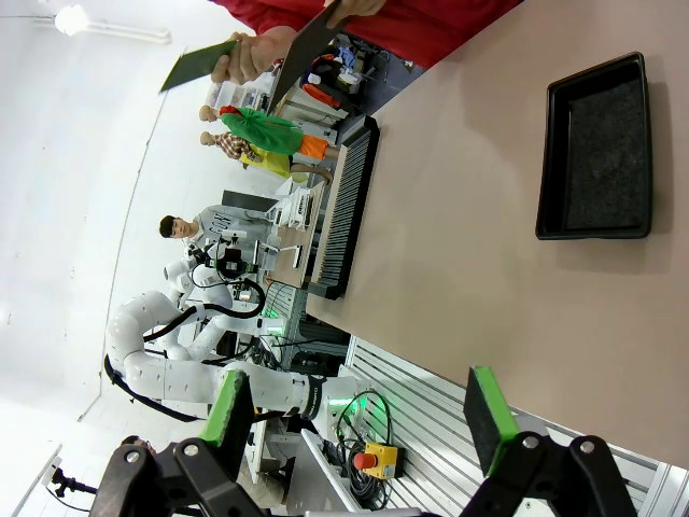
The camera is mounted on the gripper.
<question>the depth at pixel (153, 25)?</question>
<answer>About 417 centimetres.</answer>
<question>is pixel (593, 359) further away than 50 centimetres from cam</question>
<answer>No.</answer>
<question>Which is nearest the camera out of pixel (74, 430) and pixel (146, 149)?</question>
<answer>Pixel (74, 430).</answer>
<question>What's the distance between pixel (593, 359) and pixel (74, 430)?</question>
<answer>About 500 centimetres.</answer>
<question>Give me the direct distance from pixel (173, 143) to pixel (153, 25).</question>
<answer>About 181 centimetres.</answer>
<question>how far away is pixel (210, 491) from pixel (146, 149)</question>
<answer>About 554 centimetres.</answer>
<question>How far is pixel (466, 260) from where the picture was taken?</question>
<answer>About 54 centimetres.</answer>
<question>Looking at this photo, what's the depth of pixel (173, 143)?</question>
<answer>About 476 centimetres.</answer>
